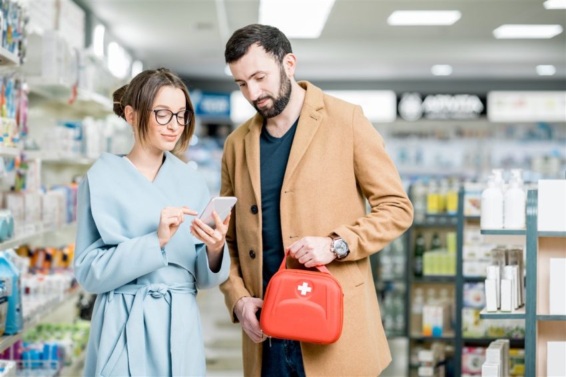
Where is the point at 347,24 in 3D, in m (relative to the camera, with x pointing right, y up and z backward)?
(0.79, 2.02, -8.34)

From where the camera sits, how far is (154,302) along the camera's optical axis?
2.05m

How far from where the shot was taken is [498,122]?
12211mm

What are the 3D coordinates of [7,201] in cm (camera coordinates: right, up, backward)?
(-166, -8, -410)

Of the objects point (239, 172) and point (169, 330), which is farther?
point (239, 172)

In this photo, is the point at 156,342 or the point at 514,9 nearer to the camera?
the point at 156,342

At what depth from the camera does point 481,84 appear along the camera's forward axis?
12.6m

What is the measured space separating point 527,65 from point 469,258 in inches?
264

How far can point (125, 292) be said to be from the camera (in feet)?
6.73

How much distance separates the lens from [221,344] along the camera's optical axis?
6746 mm

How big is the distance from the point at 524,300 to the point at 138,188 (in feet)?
6.45

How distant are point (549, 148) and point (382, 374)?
754cm

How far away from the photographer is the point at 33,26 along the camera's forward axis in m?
4.81

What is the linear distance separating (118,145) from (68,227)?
169cm

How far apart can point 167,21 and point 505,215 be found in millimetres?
5671

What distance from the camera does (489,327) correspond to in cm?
546

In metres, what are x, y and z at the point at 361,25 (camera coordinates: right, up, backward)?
(0.98, 2.02, -8.40)

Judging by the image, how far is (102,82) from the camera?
5844mm

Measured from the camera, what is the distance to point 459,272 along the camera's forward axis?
197 inches

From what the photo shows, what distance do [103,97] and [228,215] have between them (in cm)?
390

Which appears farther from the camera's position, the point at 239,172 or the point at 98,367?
the point at 239,172

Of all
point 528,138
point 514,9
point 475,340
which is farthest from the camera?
point 528,138

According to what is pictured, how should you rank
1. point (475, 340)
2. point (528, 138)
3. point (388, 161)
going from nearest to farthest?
point (388, 161)
point (475, 340)
point (528, 138)
